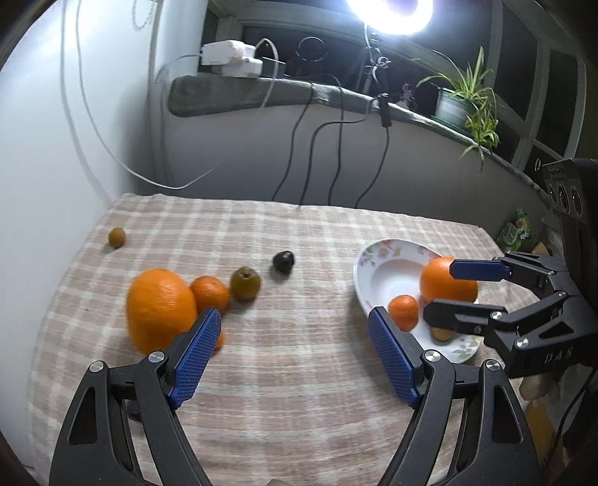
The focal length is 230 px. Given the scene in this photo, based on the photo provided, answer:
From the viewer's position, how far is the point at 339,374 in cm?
17.6

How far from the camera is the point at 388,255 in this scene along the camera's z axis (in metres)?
0.273

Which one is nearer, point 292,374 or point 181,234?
point 292,374

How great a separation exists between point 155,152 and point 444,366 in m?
0.570

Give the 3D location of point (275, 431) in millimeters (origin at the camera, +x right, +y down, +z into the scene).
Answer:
(-14, 136, 131)

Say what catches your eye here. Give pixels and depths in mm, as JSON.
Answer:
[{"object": "floral plate", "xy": [364, 277], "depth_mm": 236}, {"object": "green-brown fruit", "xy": [245, 283], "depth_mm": 212}, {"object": "mandarin", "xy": [210, 294], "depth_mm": 188}, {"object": "checked cloth", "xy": [299, 393], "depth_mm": 159}, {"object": "dark fruit", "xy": [283, 261], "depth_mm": 250}, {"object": "potted plant", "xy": [464, 108], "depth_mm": 399}]

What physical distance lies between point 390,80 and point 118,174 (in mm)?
1229

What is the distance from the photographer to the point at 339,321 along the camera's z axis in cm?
22.0

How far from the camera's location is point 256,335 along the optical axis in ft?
0.645

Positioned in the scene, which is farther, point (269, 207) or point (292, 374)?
point (269, 207)

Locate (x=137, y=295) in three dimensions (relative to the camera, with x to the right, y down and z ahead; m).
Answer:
(-0.109, 0.032, 0.130)

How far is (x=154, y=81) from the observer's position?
312mm

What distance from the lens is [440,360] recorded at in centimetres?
6.6

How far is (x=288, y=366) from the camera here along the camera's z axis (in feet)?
0.581

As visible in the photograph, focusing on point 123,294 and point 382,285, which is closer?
point 123,294

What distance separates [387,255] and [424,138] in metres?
0.365

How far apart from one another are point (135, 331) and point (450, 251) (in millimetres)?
455

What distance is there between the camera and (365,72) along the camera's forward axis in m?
0.392
